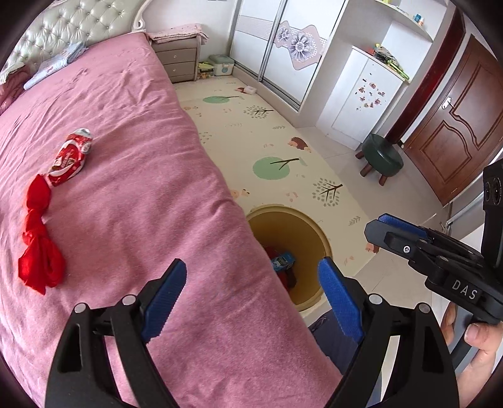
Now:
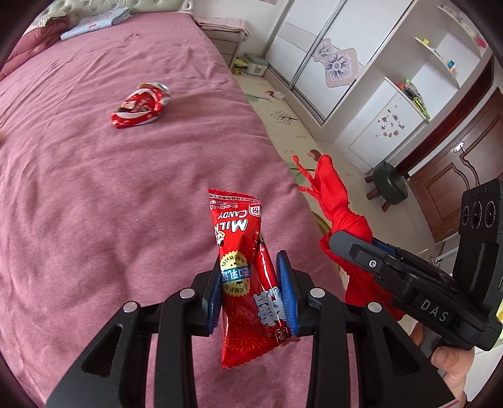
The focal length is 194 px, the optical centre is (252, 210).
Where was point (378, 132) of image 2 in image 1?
[358, 105]
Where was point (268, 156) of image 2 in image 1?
[191, 174]
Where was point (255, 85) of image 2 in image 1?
[224, 85]
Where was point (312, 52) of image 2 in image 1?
[273, 38]
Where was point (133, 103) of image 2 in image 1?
[60, 159]
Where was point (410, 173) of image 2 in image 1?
[403, 140]
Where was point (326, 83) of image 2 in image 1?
[293, 66]
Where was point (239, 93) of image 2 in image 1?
[171, 107]
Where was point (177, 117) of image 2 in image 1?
[100, 159]
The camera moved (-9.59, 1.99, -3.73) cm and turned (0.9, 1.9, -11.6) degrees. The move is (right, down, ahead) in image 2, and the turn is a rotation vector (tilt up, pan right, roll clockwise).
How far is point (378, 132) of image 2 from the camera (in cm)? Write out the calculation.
In image 1: (358, 105)
Lens distortion: too large to triangulate
Estimated depth ≈ 110.2 cm
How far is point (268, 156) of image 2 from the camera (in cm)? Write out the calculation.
In image 1: (191, 174)
Lens distortion: small
Corrected for the turn = (191, 174) rotated by (-0.9, -1.9, 11.6) degrees = (192, 165)
Parallax in x = 192 − 268 = -76 px
Pixels from centre = 192 − 252 = -60 px
Depth = (focal length × move right − pixels from centre × move ahead) ÷ parallax = (194 × (-9.59) − (-60) × (-3.73)) ÷ (-76) = (-1860.46 − 223.8) ÷ (-76) = -2084.26 ÷ (-76) = 27.4 cm
